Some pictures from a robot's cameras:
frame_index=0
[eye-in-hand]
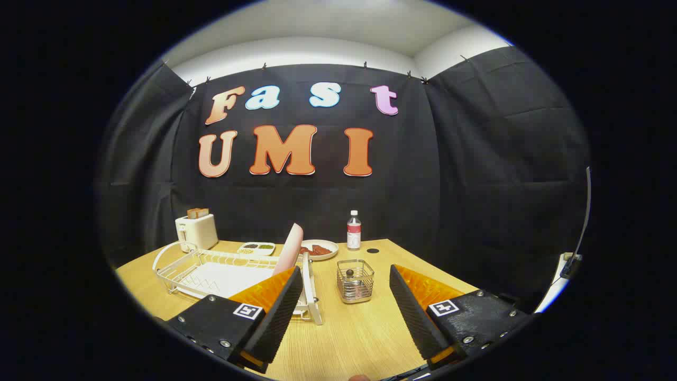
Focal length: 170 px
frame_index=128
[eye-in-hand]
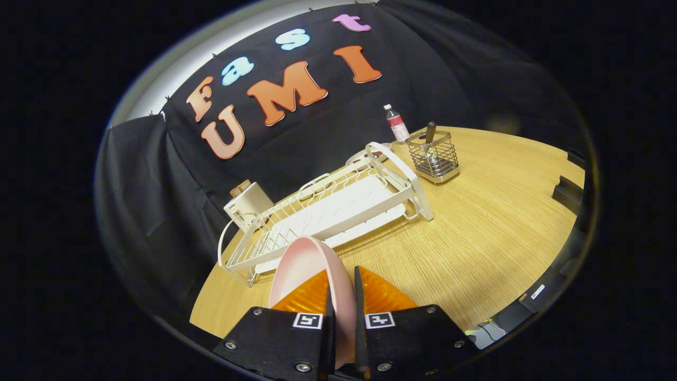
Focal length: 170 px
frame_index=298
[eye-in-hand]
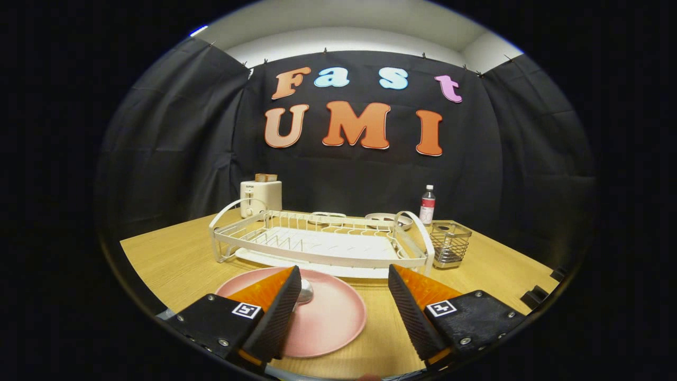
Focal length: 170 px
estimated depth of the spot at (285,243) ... 39.2 cm
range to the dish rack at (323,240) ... 43.6 cm
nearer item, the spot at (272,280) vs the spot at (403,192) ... the spot at (272,280)
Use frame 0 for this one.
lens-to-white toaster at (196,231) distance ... 47.5 cm
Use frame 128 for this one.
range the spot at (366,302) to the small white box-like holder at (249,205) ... 59.4 cm
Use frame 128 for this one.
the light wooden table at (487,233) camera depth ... 15.9 cm
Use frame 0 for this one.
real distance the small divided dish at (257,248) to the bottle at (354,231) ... 41.3 cm
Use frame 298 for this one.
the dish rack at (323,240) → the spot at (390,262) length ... 23.9 cm
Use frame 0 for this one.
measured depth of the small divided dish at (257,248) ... 62.3 cm
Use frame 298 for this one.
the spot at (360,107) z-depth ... 81.2 cm
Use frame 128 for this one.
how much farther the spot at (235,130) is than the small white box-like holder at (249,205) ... 15.9 cm
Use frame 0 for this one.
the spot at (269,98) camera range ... 79.6 cm
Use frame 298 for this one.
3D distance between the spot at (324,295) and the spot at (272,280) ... 12.5 cm
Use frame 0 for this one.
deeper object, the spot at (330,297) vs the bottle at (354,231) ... the bottle at (354,231)
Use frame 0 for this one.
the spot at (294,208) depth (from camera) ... 82.4 cm
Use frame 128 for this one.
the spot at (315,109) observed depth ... 70.2 cm
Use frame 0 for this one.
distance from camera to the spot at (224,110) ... 75.5 cm
